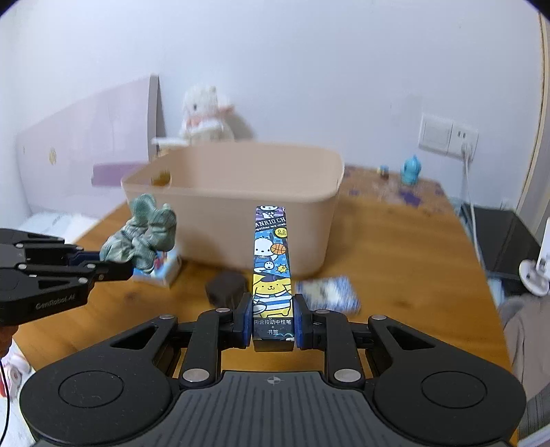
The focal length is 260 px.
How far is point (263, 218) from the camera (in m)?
0.176
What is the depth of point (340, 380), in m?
0.056
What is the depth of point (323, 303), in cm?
26.4
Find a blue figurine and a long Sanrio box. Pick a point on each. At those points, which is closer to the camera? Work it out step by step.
Blue figurine: at (411, 168), depth ≈ 54.1 cm
Long Sanrio box: at (272, 292), depth ≈ 13.2 cm
Depths: 13.2 < 54.1
Answer: long Sanrio box
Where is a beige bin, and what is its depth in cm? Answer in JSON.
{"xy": [218, 183], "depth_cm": 47.3}
